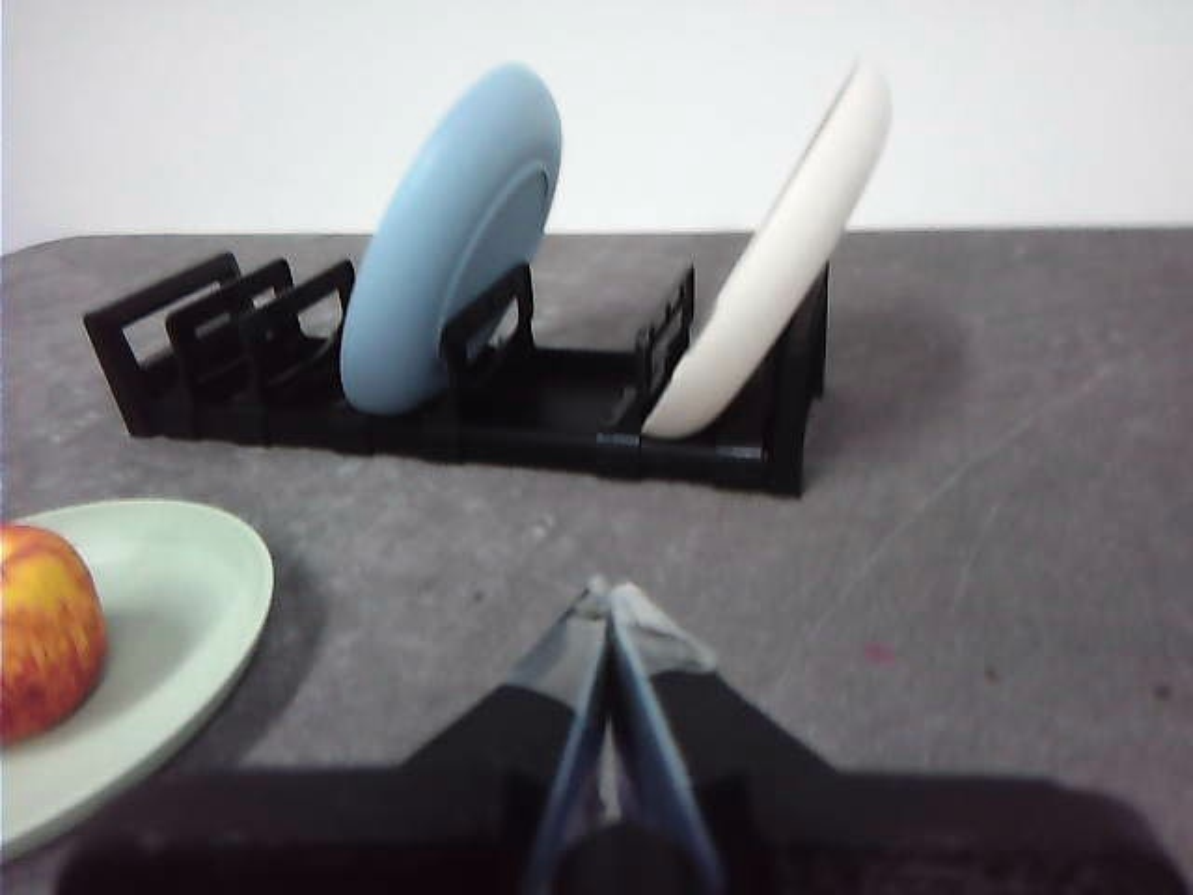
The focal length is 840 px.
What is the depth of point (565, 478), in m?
0.434
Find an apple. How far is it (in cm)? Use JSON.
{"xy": [40, 625], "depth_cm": 28.3}
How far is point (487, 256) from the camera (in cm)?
42.7
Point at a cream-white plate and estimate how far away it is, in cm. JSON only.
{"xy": [781, 261], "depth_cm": 32.4}
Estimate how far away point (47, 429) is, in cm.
53.0
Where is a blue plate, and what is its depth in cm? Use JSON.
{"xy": [450, 235], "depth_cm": 37.2}
